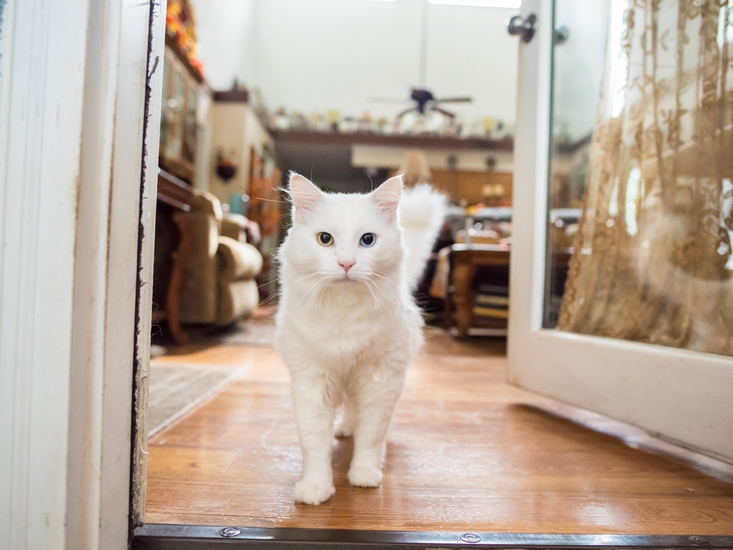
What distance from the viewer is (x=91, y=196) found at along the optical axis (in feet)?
2.04

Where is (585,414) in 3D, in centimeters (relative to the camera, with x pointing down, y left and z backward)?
(49, -76, -153)

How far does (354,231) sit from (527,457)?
74 cm

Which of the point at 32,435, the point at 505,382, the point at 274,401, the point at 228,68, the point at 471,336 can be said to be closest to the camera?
the point at 32,435

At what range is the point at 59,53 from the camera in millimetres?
593

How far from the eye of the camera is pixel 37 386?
1.95 feet

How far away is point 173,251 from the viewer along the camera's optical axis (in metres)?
2.66

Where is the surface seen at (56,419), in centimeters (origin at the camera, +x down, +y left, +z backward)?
(19, 41, -59)

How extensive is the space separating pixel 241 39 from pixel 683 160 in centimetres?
716

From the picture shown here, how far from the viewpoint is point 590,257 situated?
4.90ft

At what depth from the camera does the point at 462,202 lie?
807 cm

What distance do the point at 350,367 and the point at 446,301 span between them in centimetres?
306

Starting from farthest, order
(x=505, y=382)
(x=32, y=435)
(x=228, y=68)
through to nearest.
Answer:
(x=228, y=68)
(x=505, y=382)
(x=32, y=435)

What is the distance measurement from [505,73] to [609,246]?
8.18 m

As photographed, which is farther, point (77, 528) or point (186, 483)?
point (186, 483)

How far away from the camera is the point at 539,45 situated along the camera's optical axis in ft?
4.88

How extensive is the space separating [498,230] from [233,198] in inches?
139

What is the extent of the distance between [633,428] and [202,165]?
18.9 feet

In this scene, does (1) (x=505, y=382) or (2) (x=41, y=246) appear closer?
(2) (x=41, y=246)

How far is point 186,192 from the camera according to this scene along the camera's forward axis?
265 centimetres

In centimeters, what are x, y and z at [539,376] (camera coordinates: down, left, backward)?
(35, -59, -150)

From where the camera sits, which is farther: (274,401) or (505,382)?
(505,382)

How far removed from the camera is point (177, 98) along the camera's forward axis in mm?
4642
